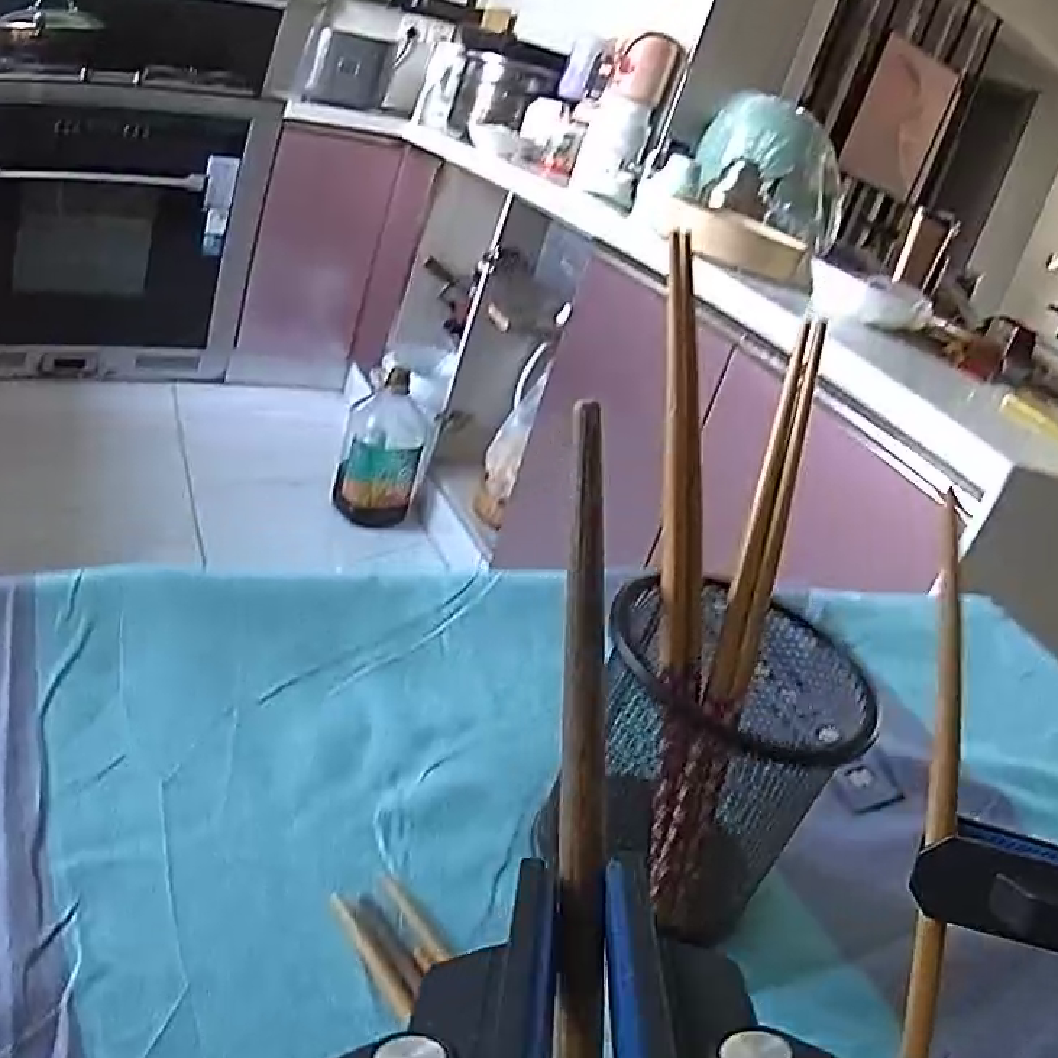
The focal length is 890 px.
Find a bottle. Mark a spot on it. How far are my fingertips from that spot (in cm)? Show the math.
Where the fingertips would meet: pixel (573, 889), depth: about 13.1 cm
Bottle: pixel (375, 482), depth: about 184.9 cm
Ahead = object depth - fingertip depth = 184.9 - 13.1 = 171.8 cm
Right of the fingertips: about -42.6 cm
Down from the fingertips: about -40.8 cm
Straight-line distance = sqrt(ahead^2 + right^2 + down^2) = sqrt(171.8^2 + (-42.6)^2 + (-40.8)^2) = 181.6 cm
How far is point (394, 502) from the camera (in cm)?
189.5
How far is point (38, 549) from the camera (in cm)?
146.9
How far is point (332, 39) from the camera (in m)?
1.869
